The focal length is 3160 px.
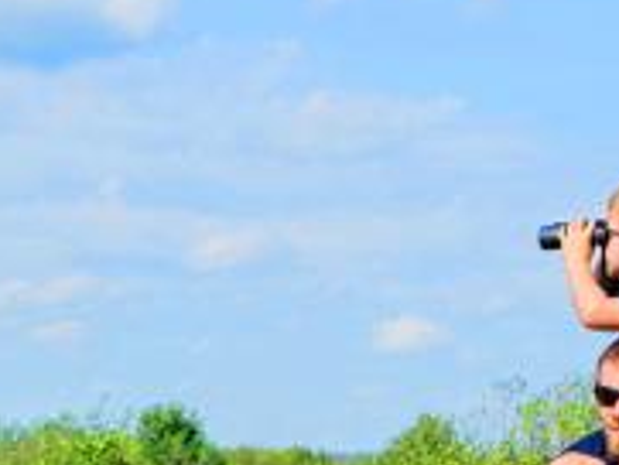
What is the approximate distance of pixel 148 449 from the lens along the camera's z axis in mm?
26327

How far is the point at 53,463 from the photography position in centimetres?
2549

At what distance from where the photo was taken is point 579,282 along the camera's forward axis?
5.45m

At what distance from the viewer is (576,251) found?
5.47 metres
